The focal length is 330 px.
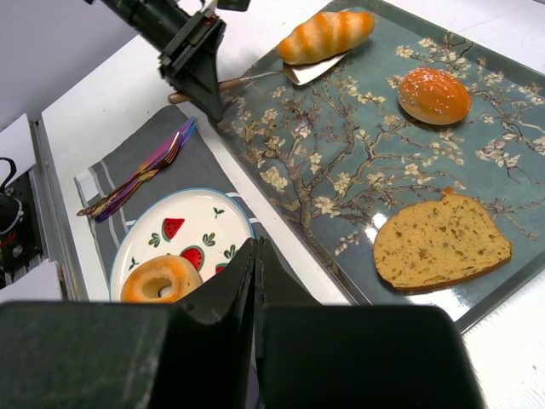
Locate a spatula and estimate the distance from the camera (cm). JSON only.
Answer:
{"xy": [315, 69], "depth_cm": 47.1}

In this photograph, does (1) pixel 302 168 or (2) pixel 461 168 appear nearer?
(2) pixel 461 168

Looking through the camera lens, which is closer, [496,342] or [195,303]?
[195,303]

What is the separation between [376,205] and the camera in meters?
0.365

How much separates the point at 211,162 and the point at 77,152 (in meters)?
0.312

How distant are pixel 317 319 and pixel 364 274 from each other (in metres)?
0.325

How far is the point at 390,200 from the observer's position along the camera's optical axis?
362mm

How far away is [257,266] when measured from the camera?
0.109 metres

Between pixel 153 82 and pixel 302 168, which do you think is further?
pixel 153 82

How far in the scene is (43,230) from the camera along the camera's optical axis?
557 millimetres

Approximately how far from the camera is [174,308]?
3.5cm

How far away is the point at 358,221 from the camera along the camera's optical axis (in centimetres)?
36.6

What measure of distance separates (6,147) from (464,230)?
0.868 metres

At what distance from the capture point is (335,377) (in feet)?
0.097

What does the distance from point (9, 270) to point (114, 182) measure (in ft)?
0.736

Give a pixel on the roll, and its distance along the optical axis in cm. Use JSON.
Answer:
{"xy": [325, 36], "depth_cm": 43.9}

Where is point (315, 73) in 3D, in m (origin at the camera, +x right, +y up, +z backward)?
(0.060, 0.192, -0.470)

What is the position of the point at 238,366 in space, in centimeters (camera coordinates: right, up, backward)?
(-0.6, -3.0, -6.3)

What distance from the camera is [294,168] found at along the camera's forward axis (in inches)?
16.75
